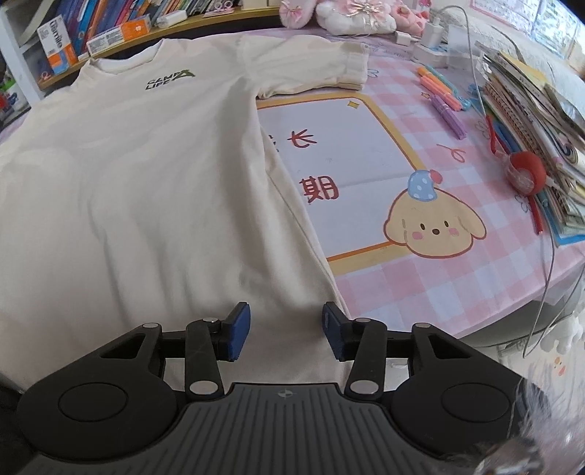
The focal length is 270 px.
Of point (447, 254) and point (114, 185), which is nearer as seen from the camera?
point (447, 254)

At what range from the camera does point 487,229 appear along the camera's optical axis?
0.192 metres

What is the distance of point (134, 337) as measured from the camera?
0.255 ft

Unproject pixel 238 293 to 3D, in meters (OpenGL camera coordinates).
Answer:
(-0.028, -0.032, -0.167)

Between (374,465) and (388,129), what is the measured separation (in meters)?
0.283

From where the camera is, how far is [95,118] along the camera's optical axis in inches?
11.34

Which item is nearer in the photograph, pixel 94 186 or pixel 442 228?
pixel 442 228

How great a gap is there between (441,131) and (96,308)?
37.4cm

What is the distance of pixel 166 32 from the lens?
1.288 feet

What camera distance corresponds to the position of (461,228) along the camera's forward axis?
0.634ft

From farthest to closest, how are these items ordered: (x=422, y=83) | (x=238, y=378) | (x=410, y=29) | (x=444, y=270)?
(x=410, y=29)
(x=422, y=83)
(x=444, y=270)
(x=238, y=378)

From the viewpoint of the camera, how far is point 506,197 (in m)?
0.210

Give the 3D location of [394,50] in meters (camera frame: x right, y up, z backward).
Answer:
(0.200, 0.349, -0.373)

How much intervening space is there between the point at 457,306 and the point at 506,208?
131 mm

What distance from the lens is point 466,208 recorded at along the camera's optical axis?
202 mm

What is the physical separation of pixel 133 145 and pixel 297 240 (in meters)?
0.210

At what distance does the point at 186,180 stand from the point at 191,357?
0.178 metres

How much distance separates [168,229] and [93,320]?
3.61 inches

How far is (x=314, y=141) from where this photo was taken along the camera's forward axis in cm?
24.0

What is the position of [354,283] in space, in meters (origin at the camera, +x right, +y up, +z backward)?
(0.046, -0.026, -0.175)

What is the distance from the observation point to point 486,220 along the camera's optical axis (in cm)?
19.6

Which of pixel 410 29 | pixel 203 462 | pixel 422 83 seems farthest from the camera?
pixel 410 29

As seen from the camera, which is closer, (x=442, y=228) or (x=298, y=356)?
(x=298, y=356)
